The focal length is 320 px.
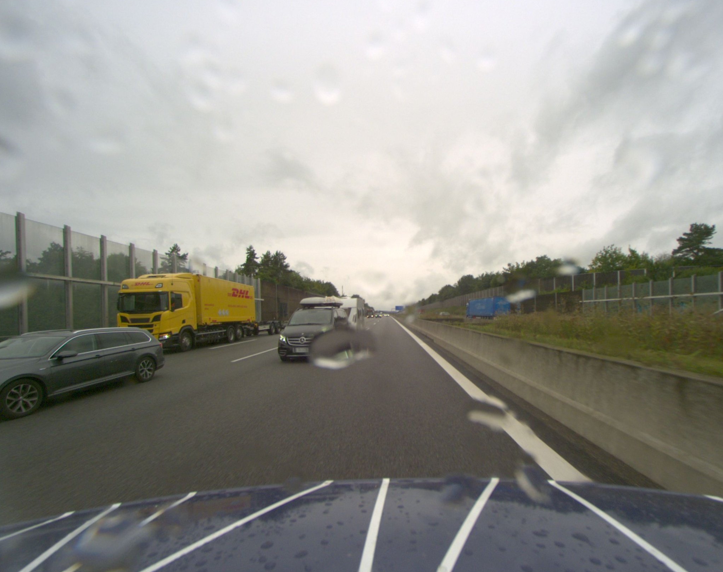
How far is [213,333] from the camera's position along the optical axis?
1907 cm

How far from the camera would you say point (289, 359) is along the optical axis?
10465 millimetres

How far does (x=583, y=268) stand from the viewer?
214 feet

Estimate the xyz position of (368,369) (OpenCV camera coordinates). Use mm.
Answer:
(248, 2477, 9332)

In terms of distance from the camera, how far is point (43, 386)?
6179mm

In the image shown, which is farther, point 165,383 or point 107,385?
point 165,383

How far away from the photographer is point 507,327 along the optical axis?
11.1 metres

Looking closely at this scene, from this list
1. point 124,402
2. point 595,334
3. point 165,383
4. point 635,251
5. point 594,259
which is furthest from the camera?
point 594,259

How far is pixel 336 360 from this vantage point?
36.1 ft

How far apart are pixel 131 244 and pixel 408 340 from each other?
18.1 meters

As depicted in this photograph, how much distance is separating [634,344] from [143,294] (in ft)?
59.3

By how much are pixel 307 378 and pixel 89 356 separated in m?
4.73

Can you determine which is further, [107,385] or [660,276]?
[660,276]

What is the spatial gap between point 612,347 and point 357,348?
10899mm

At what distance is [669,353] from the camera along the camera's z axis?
14.6ft

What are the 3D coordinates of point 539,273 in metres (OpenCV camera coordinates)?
(42.06, -2.72, 73.08)

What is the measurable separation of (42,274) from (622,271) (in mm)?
77422

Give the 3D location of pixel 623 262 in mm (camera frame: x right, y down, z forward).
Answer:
(52454, -4616, 61114)

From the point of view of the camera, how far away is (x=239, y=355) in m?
14.5

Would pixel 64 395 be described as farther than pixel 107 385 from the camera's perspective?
No

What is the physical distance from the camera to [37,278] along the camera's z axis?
50.5ft

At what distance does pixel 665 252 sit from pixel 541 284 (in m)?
23.3

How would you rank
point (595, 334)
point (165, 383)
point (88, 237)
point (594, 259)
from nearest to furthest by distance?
point (595, 334), point (165, 383), point (88, 237), point (594, 259)
